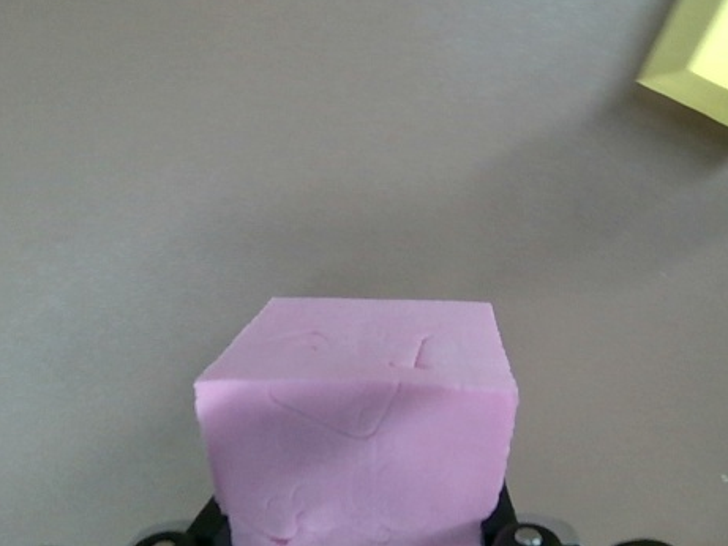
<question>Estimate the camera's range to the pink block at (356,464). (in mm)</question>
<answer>The depth is 117 millimetres.</answer>
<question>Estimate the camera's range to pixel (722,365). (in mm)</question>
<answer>The depth is 286 millimetres.</answer>
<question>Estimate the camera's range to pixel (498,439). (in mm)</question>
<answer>The depth is 114 millimetres.</answer>
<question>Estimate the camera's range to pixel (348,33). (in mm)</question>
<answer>The depth is 271 millimetres.</answer>
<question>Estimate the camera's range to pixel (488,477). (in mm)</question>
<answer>The depth is 117 millimetres.</answer>
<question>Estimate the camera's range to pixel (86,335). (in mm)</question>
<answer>The depth is 321 millimetres.</answer>
